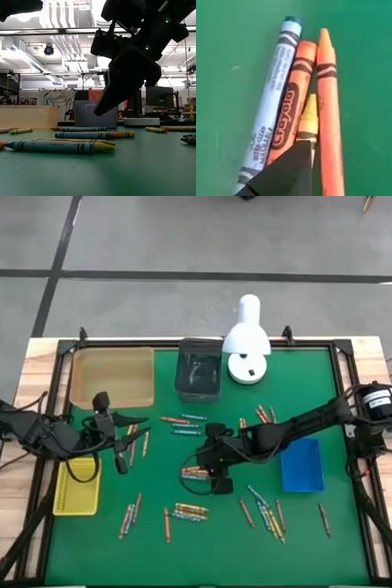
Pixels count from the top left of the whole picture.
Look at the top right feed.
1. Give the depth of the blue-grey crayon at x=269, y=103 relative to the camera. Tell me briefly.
The depth is 14.6 cm.
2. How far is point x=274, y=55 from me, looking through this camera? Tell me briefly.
The camera is 15.4 cm from point x=274, y=55.
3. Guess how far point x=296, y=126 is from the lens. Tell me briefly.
Somewhere near 14.4 cm.
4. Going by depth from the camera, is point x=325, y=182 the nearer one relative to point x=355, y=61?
Yes
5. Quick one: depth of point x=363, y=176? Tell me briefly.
14.4 cm or so.
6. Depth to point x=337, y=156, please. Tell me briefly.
Maybe 14.1 cm.
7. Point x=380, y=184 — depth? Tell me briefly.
It's about 14.3 cm away.
